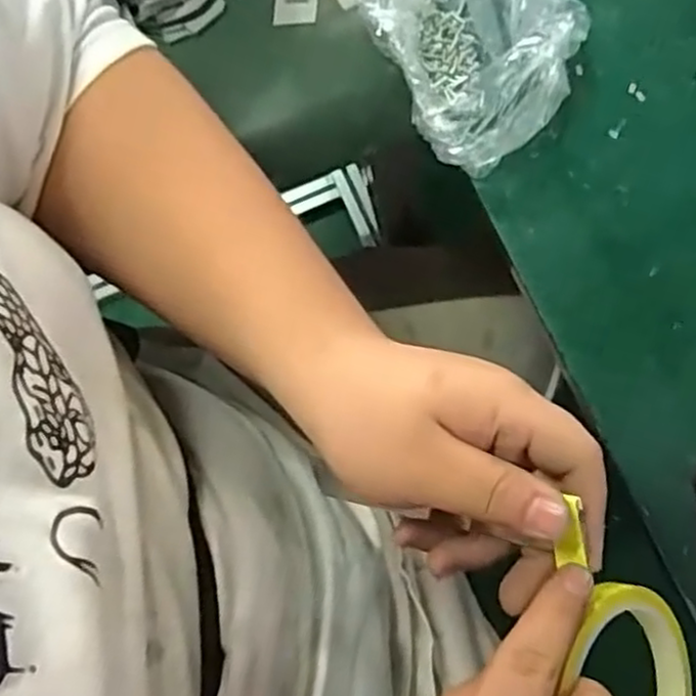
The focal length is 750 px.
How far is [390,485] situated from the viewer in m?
0.273

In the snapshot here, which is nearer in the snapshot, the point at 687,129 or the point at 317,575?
the point at 317,575

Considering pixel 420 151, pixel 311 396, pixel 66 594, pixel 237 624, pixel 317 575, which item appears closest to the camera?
pixel 66 594

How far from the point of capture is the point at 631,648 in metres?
0.300

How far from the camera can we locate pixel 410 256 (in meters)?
0.630

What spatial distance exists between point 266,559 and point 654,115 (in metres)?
0.320

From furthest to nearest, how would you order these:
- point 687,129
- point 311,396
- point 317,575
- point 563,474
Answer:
1. point 687,129
2. point 317,575
3. point 311,396
4. point 563,474

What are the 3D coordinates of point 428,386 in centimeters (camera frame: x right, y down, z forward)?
(3.0, 1.4, 27.0)

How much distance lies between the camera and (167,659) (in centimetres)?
28.2

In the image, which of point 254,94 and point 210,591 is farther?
point 254,94

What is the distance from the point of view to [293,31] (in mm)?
451

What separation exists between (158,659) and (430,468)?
122 mm

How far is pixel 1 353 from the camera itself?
0.248 meters

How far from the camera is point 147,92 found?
36.3 cm

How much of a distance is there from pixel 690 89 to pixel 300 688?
0.382 metres

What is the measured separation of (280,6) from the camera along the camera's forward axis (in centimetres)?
45.9

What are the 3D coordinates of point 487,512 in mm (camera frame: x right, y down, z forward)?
(51, 59, 261)

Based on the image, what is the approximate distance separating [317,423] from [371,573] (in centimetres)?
16.0

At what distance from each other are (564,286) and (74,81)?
0.252m

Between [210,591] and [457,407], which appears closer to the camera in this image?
[457,407]

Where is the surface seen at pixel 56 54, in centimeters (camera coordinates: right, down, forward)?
(-12.1, -12.4, 33.8)

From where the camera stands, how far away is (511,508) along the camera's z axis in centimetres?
25.9

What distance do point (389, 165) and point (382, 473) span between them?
1.131ft
